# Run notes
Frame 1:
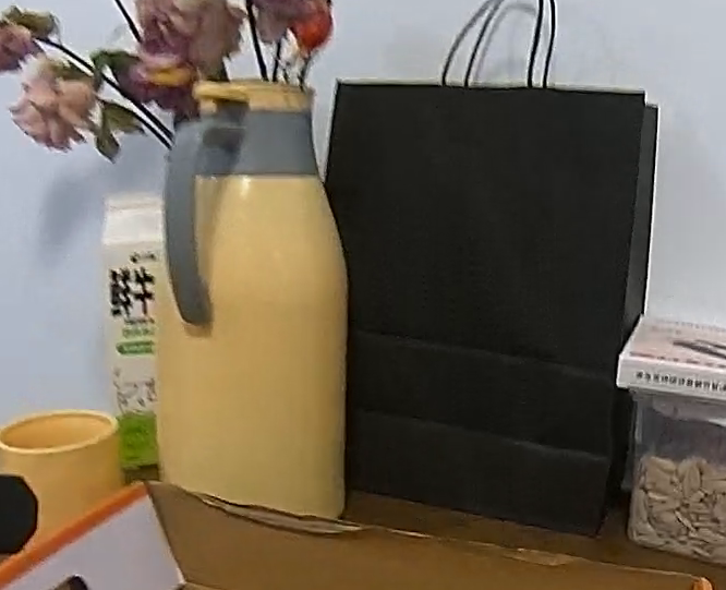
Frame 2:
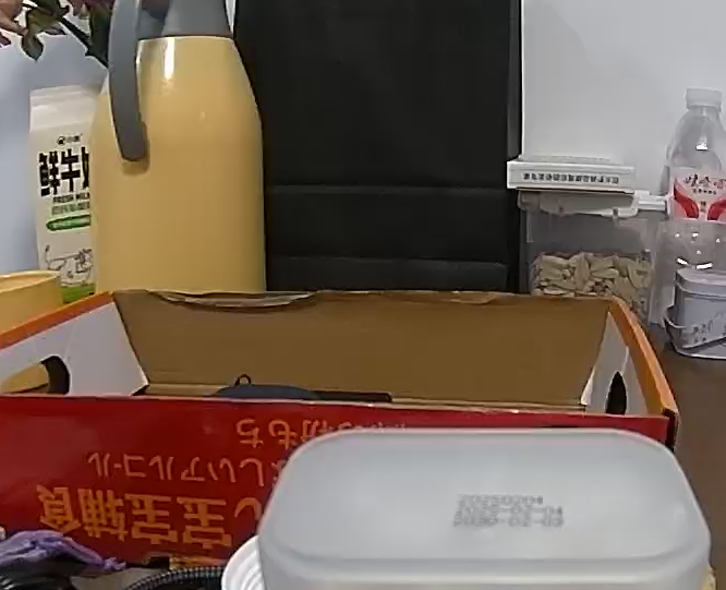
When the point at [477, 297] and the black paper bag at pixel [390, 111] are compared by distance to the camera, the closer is the point at [477, 297].
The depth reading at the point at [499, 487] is 0.095 m.
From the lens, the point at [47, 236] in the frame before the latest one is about 0.949 m away.
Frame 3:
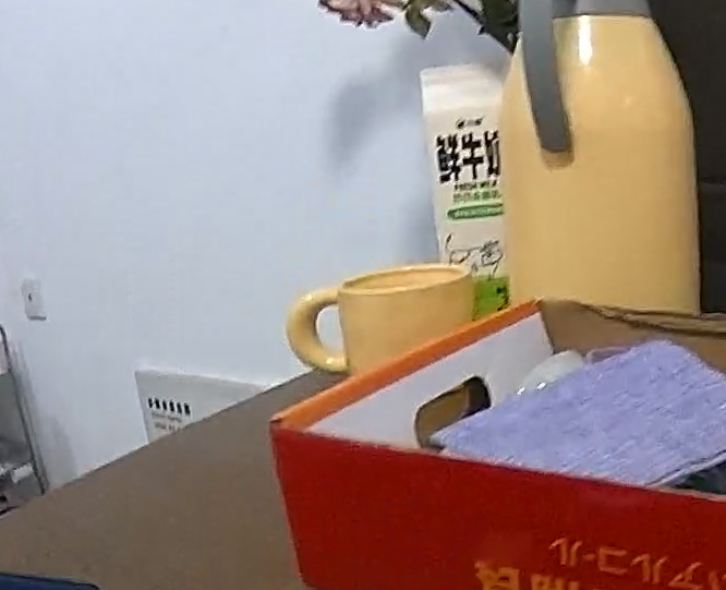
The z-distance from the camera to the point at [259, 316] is 1.165 m.
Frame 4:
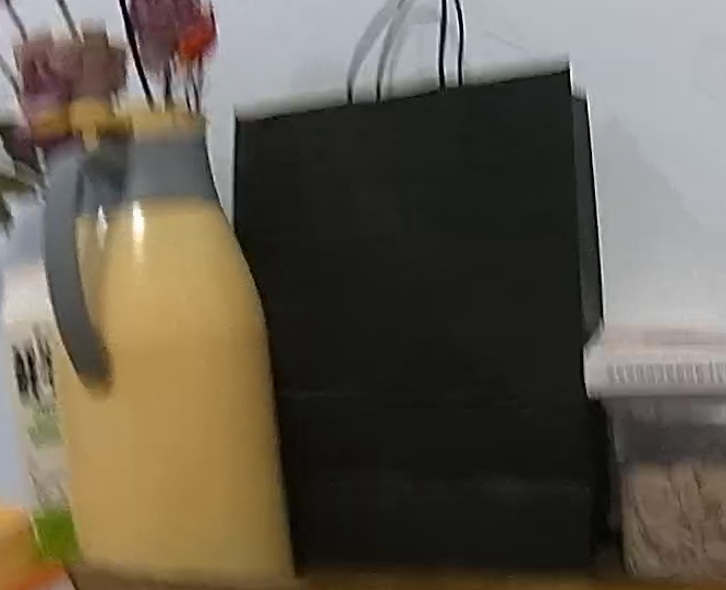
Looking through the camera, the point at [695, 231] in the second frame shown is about 0.674 m away.
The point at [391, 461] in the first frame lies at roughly 0.641 m from the camera.
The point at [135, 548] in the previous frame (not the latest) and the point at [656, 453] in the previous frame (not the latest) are 0.253 m apart.
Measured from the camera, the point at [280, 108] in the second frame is 0.712 m away.
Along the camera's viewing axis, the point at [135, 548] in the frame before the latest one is 0.381 m out.
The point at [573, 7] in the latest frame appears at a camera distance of 0.591 m.
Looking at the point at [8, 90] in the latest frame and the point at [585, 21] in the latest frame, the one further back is the point at [8, 90] in the latest frame.
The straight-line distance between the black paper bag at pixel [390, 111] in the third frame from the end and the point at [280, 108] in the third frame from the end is 0.102 m.
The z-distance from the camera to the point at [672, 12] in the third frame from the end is 0.697 m.
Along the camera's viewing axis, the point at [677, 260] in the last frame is 0.572 m out.
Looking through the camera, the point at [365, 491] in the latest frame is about 0.547 m away.
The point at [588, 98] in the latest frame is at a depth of 0.591 m.
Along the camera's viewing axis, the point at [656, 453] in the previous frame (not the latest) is 0.300 m out.
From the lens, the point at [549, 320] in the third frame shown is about 0.469 m away.
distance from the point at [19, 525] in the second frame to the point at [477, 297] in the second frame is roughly 0.287 m
